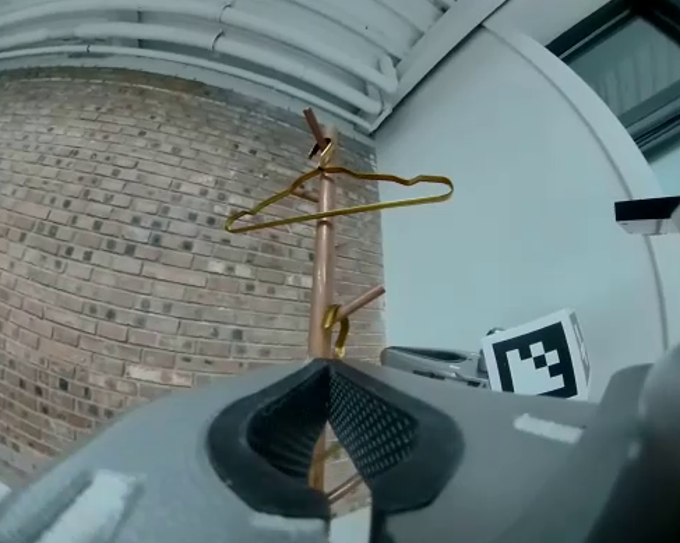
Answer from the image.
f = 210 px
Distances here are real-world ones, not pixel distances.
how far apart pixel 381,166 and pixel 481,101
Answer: They're about 67.2 centimeters apart.
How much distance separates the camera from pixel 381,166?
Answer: I'd estimate 122.1 centimeters.
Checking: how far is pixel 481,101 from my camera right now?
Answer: Depth: 65.8 centimeters.
